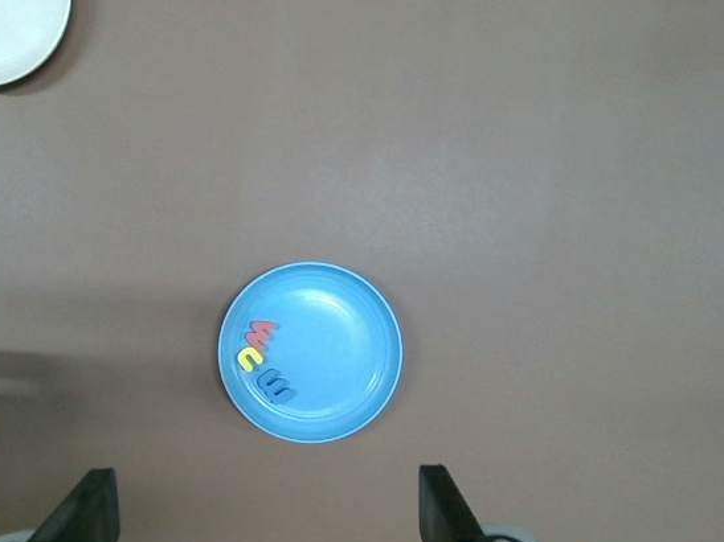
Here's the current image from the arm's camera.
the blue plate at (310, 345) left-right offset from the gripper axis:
2.2 cm to the right
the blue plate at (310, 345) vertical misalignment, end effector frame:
5.1 cm down
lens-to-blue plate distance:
56.7 cm
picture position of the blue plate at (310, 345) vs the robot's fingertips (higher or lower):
higher
